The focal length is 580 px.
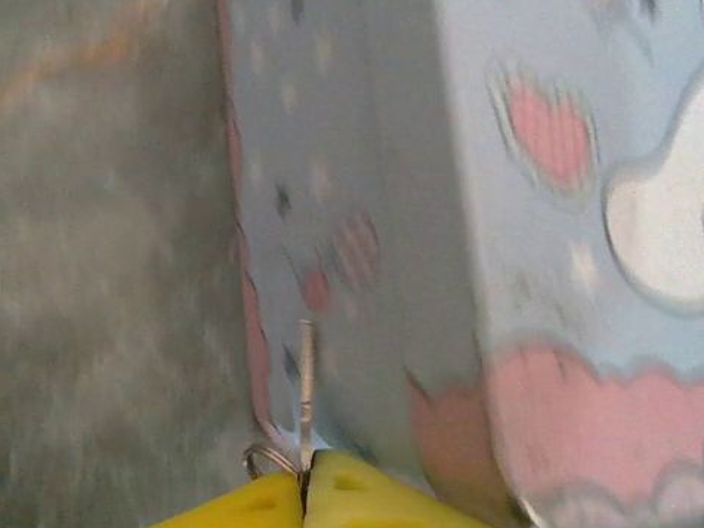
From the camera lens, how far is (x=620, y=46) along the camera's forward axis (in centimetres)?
8.2

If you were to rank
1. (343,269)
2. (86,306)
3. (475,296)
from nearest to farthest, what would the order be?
(475,296) → (343,269) → (86,306)

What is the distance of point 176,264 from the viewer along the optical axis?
12.1 centimetres

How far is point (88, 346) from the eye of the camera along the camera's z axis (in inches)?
4.28

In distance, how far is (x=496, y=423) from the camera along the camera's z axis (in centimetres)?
6.5

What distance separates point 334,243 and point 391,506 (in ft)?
0.125

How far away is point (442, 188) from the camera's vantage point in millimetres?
68

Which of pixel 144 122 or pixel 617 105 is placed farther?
pixel 144 122

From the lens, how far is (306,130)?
9.5 centimetres

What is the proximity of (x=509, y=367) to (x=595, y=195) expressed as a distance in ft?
0.084

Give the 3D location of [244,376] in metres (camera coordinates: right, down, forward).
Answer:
(-0.023, 0.025, 0.125)

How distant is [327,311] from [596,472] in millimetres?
43

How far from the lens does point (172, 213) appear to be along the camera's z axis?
0.122 meters

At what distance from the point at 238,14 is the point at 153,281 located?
5.8cm

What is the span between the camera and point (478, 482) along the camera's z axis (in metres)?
0.068

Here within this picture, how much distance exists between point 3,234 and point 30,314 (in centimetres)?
1.6

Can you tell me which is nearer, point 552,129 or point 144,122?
point 552,129

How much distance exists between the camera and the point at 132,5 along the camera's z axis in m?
0.124

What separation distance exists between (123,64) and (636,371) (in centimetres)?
11.1

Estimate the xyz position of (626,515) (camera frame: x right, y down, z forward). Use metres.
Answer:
(0.032, 0.029, 0.070)

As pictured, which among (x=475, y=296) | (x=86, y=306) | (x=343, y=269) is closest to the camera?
(x=475, y=296)

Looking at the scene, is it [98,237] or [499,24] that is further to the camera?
[98,237]

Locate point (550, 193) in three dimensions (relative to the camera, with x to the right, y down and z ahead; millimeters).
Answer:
(23, -8, 71)
